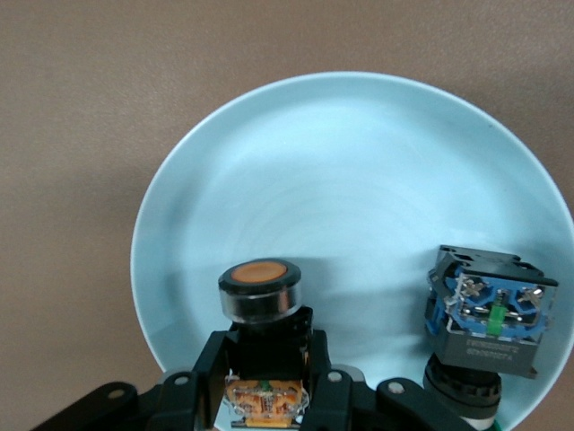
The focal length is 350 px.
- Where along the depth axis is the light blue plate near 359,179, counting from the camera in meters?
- 0.144 m
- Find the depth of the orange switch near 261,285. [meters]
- 0.138 m
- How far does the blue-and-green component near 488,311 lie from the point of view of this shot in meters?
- 0.125 m
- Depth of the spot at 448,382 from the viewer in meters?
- 0.137 m
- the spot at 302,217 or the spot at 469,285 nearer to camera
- the spot at 469,285
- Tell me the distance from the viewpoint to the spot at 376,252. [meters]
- 0.152 m
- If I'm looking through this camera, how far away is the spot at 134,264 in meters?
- 0.157 m
